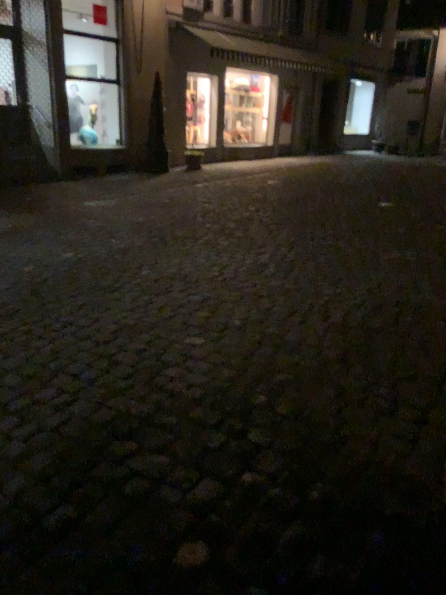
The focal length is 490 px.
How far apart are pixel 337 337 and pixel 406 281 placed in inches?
52.8

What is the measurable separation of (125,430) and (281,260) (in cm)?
292

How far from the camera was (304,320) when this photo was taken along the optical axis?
11.2 ft

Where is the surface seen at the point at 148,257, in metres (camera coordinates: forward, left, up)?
(4.98, 0.75, 0.34)

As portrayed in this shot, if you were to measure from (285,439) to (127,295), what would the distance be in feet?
7.30

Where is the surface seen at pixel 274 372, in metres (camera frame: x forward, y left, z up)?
(2.75, -0.29, -0.46)

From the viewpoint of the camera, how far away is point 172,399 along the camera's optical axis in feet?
8.19

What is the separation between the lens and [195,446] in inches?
83.4

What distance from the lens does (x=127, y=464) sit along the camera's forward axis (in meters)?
2.03

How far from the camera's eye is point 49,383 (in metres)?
2.70

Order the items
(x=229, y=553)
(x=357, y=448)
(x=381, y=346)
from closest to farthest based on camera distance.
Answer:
(x=229, y=553) < (x=357, y=448) < (x=381, y=346)

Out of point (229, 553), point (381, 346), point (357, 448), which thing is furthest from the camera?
point (381, 346)

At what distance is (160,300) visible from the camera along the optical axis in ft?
12.7

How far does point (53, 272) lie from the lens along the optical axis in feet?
15.3

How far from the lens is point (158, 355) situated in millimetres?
2977

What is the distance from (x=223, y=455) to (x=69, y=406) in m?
0.88

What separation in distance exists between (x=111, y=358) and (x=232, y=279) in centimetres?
163

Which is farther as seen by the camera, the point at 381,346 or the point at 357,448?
the point at 381,346

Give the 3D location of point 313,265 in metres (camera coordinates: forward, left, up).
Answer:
(4.67, -0.88, 0.25)

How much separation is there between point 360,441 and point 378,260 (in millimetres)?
2968

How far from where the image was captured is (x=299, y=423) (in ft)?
7.40
